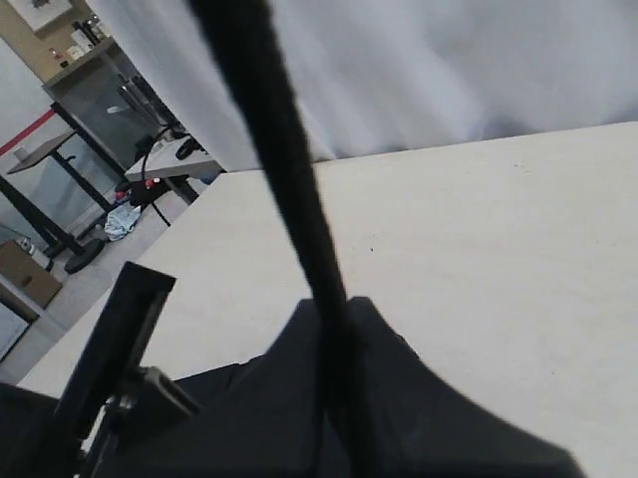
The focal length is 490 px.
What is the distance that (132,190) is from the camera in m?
4.74

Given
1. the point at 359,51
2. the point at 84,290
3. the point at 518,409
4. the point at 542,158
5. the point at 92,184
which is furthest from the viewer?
the point at 92,184

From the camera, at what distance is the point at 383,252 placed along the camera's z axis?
0.46m

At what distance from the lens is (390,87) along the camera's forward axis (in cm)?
52.5

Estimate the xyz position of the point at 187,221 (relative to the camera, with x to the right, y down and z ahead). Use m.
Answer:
(-0.209, 0.004, 0.789)

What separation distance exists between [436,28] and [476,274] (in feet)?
0.74

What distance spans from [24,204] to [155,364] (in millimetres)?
4365

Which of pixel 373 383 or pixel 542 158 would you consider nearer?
pixel 373 383

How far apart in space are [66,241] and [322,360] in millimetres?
4723

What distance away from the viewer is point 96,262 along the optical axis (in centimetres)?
387.0

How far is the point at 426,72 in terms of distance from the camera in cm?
48.7

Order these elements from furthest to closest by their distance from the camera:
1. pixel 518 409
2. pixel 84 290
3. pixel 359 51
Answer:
1. pixel 84 290
2. pixel 359 51
3. pixel 518 409

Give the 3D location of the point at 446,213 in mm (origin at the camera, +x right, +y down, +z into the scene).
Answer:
(117, -5, 449)

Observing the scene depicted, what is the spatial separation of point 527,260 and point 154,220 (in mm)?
3871

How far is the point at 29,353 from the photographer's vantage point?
3.06m

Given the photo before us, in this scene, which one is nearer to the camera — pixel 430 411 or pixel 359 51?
pixel 430 411

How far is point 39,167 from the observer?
14.624 feet

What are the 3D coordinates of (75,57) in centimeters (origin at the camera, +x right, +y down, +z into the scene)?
(-216.5, -144.3, 442.3)

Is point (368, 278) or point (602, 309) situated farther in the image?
point (368, 278)

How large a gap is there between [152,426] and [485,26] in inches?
15.41

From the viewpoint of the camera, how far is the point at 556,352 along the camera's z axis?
0.29 m

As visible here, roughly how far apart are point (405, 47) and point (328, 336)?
43.1cm

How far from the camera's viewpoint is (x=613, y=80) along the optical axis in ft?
1.31
